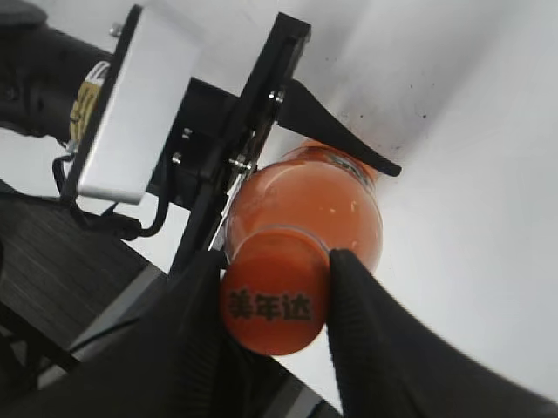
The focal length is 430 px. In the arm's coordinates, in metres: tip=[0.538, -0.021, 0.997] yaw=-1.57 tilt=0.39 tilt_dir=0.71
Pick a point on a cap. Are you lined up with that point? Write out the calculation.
Cap: at (275, 301)
Going straight down, the gripper lands at: (277, 282)
Offset right in the picture ≈ 0.004 m
Offset up in the picture ≈ 0.001 m
Picture right, in the arm's axes = (cos(yaw), sin(yaw)) = (cos(-1.57), sin(-1.57)) = (0.001, -1.000)
Picture up, in the arm's axes = (-sin(yaw), cos(yaw)) = (1.000, 0.001)
Move = offset right * picture right + offset up * picture up = 0.004 * (0.001, -1.000) + 0.001 * (1.000, 0.001) = (0.001, -0.004) m
New position = tip + move = (0.538, -0.021) + (0.001, -0.004) = (0.539, -0.025) m
Length of the move = sqrt(0.001^2 + (-0.004)^2) = 0.004 m
Lined up (within 0.02 m)? 0.004 < 0.02, so yes
